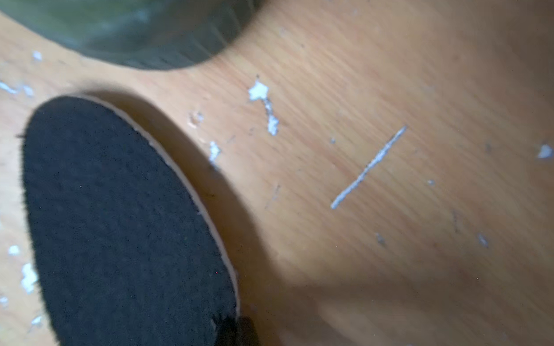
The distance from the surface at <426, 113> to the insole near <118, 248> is 0.10 m.
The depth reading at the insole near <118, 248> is 0.09 m.
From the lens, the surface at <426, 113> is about 0.10 m away.
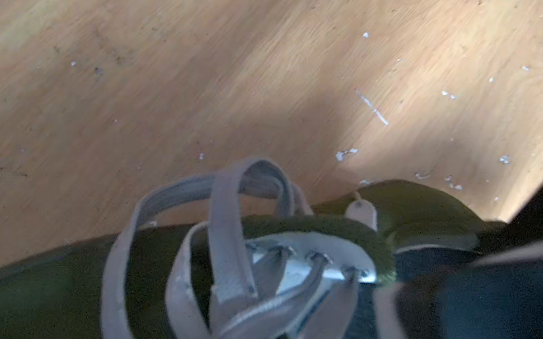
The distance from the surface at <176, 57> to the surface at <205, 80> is 0.02 m.
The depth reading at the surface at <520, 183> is 0.29 m.
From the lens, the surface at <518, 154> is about 0.29 m away.
